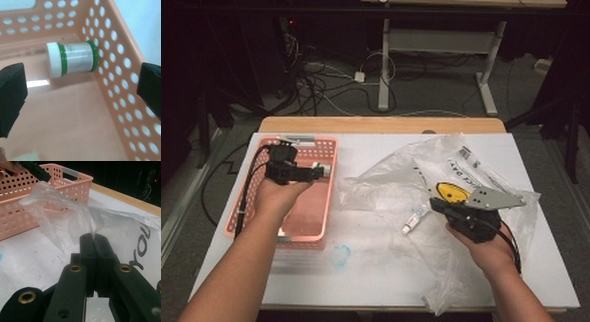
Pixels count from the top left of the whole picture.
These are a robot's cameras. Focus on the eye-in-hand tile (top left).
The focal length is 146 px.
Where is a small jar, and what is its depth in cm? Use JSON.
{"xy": [72, 58], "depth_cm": 16.1}
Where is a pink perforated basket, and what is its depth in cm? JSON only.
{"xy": [120, 83], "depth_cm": 14.7}
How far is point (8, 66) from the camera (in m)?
0.094
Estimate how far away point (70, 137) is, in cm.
16.3
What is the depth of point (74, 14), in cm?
18.0
